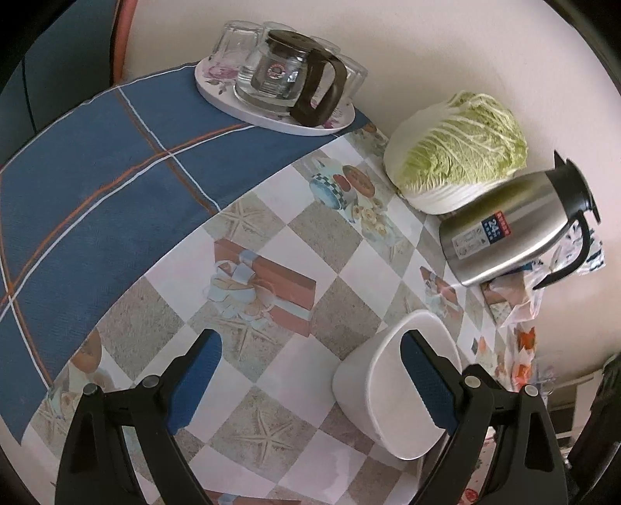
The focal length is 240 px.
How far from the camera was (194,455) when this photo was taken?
0.378 feet

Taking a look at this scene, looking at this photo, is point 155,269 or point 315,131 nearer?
point 155,269

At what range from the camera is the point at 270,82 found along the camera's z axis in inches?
8.89

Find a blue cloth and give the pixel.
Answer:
(97, 187)

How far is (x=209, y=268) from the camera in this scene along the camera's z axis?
172mm

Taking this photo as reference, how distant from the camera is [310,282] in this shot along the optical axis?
0.208 m

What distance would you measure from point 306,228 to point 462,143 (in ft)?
0.679

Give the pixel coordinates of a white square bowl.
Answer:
(373, 392)

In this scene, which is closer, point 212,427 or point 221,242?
point 212,427

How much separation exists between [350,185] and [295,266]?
14.0 centimetres

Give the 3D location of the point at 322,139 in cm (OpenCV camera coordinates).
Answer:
(1.8, -17.3, 29.1)

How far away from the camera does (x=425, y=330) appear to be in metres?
0.180

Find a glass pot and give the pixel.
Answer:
(280, 78)

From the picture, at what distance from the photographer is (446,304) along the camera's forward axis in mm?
291

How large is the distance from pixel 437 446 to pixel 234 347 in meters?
0.234

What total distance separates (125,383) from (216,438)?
75 mm

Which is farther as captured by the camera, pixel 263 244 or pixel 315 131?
pixel 315 131

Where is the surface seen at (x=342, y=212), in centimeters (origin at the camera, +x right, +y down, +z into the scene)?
(3.7, -6.0, 25.7)

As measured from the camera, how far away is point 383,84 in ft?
1.078

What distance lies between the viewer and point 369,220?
274 millimetres
